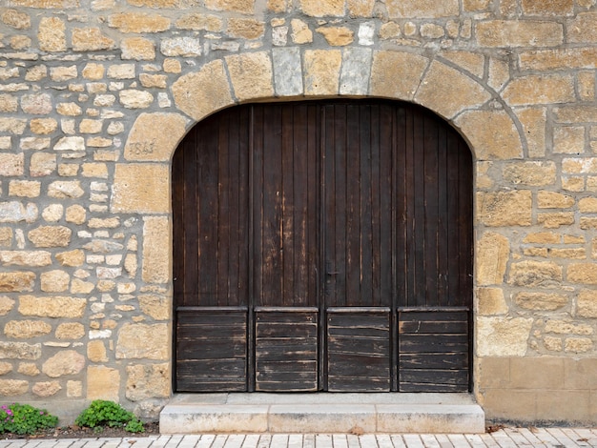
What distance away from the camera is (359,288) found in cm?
507

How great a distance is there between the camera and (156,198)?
4.82m

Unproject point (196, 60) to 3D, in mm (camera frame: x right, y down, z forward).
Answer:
(-741, -1193, 4816)

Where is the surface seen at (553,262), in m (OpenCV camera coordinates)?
(1.84, 0.28, 4.77)

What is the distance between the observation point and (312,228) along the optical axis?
5.09 metres

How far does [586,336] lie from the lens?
4.75 metres

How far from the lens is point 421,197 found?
16.6ft

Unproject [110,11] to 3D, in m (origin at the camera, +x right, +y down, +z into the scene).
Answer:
(-1.37, -1.55, 4.82)

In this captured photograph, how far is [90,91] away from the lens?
15.7ft

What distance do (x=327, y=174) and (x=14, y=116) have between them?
234cm

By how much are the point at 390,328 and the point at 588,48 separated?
8.23ft

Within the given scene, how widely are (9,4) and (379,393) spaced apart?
3.98 meters

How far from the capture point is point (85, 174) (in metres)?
4.80

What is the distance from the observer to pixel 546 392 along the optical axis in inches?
188

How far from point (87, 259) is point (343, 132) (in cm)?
213

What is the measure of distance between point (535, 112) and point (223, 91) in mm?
2265

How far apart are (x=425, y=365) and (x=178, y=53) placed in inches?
117

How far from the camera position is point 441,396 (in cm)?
500
